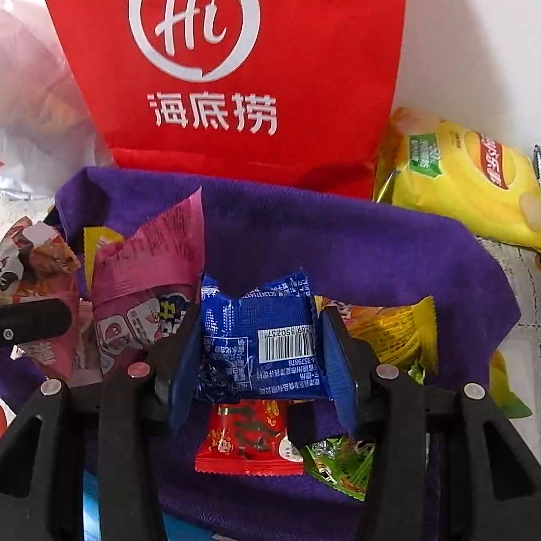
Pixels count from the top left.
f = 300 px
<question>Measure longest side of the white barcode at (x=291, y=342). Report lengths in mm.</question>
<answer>20 millimeters</answer>
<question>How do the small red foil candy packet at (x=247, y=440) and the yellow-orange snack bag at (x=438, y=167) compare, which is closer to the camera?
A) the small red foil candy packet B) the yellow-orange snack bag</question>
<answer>A) the small red foil candy packet</answer>
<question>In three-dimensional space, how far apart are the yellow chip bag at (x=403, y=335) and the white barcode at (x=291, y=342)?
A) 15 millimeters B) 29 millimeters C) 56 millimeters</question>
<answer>C) 56 millimeters</answer>
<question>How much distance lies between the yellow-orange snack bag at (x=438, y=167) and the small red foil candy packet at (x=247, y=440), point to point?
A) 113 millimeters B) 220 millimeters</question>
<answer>B) 220 millimeters</answer>
